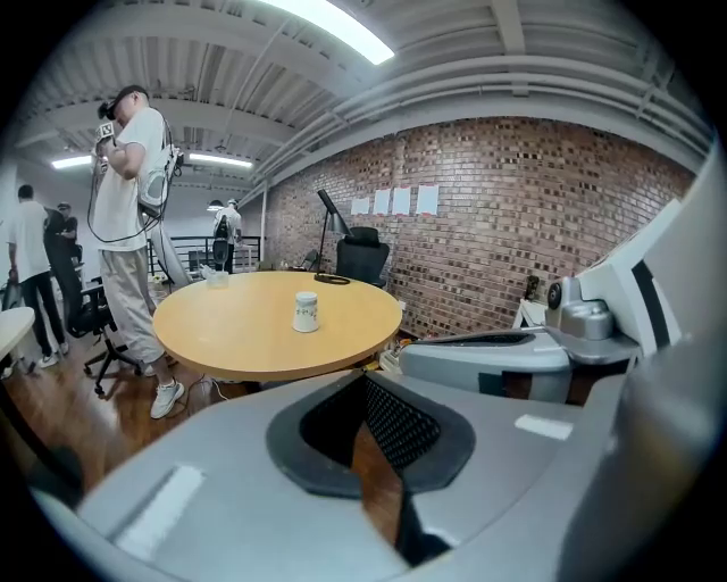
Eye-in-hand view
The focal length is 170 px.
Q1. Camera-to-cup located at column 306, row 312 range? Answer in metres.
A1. approx. 0.42 m

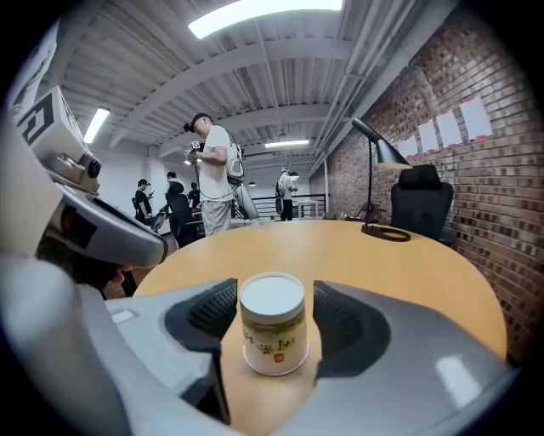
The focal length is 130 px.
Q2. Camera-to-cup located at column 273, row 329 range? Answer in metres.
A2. approx. 0.07 m

